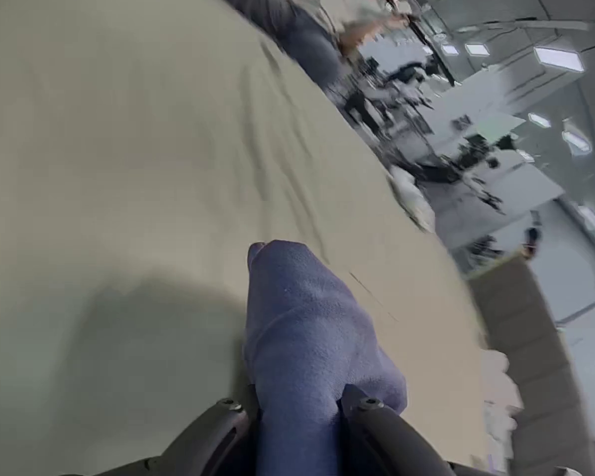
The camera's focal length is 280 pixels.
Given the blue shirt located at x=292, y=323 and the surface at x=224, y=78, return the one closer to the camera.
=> the blue shirt located at x=292, y=323
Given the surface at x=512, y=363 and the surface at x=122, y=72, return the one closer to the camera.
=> the surface at x=122, y=72
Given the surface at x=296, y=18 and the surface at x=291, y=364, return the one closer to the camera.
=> the surface at x=291, y=364
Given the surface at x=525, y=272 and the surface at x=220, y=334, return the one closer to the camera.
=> the surface at x=220, y=334
